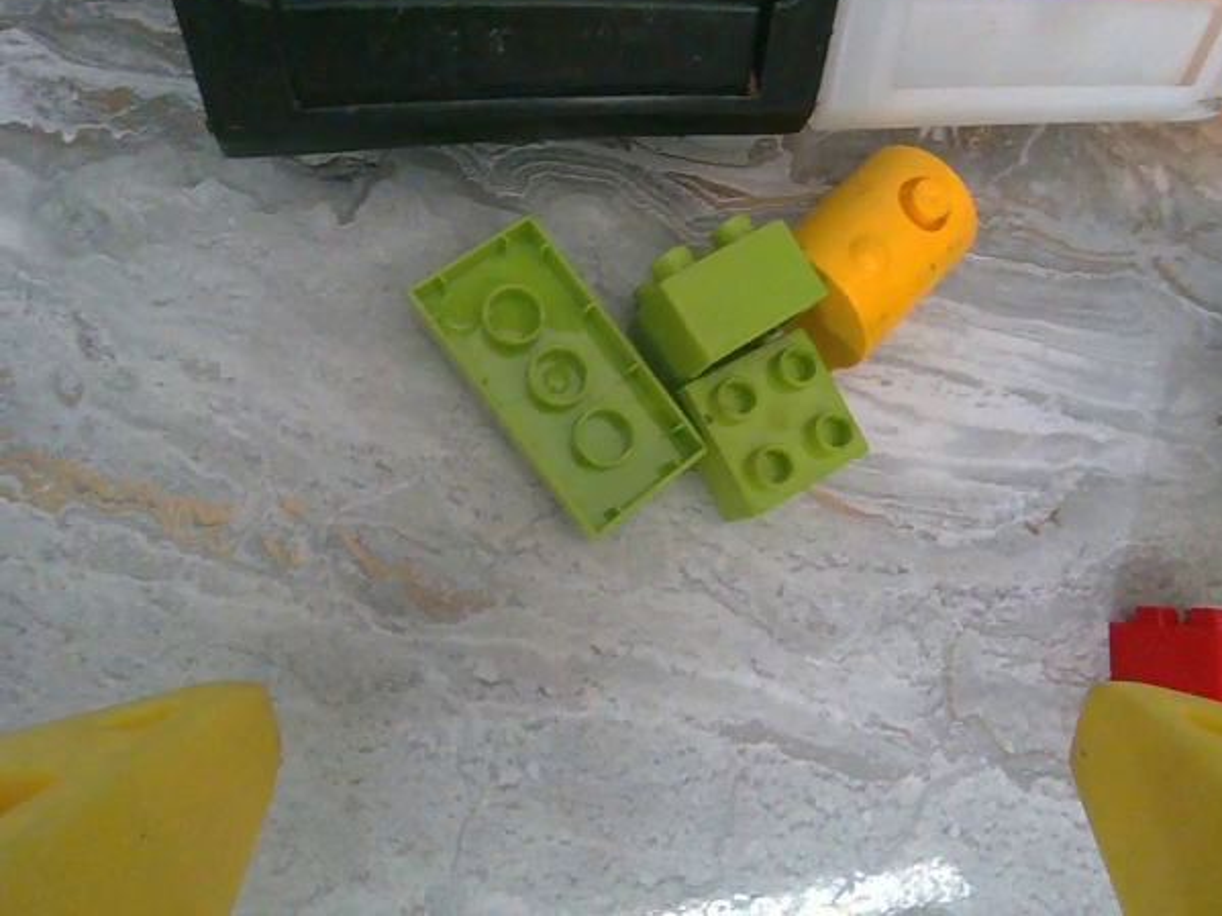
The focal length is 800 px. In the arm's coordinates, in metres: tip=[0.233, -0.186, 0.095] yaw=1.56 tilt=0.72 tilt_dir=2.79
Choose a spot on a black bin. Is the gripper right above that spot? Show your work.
Black bin: pixel (513, 60)
Going straight down, the gripper lands at: (566, 677)
Gap right in the picture ~ -0.019 m
Gap up in the picture ~ 0.116 m
Picture right, in the arm's axes = (cos(yaw), sin(yaw)) = (cos(1.56), sin(1.56)) = (0.011, 1.000)
Picture up, in the arm's axes = (-sin(yaw), cos(yaw)) = (-1.000, 0.011)
Move = gap right * picture right + gap up * picture up = -0.019 * (0.011, 1.000) + 0.116 * (-1.000, 0.011) = (-0.116, -0.018) m
Target = tip + move = (0.233, -0.186) + (-0.116, -0.018) = (0.117, -0.204) m
Distance to move = sqrt((-0.116)**2 + (-0.018)**2) = 0.117 m
Lined up (within 0.02 m)? 0.117 >= 0.02, so no
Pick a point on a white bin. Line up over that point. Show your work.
White bin: pixel (1021, 70)
Going straight down, the gripper lands at: (566, 677)
Gap right in the picture ~ 0.097 m
Gap up in the picture ~ 0.136 m
Picture right, in the arm's axes = (cos(yaw), sin(yaw)) = (cos(1.56), sin(1.56)) = (0.011, 1.000)
Picture up, in the arm's axes = (-sin(yaw), cos(yaw)) = (-1.000, 0.011)
Move = gap right * picture right + gap up * picture up = 0.097 * (0.011, 1.000) + 0.136 * (-1.000, 0.011) = (-0.135, 0.098) m
Target = tip + move = (0.233, -0.186) + (-0.135, 0.098) = (0.098, -0.088) m
Distance to move = sqrt((-0.135)**2 + 0.098**2) = 0.167 m
Lined up to begin with (within 0.02 m)? 0.167 >= 0.02, so no
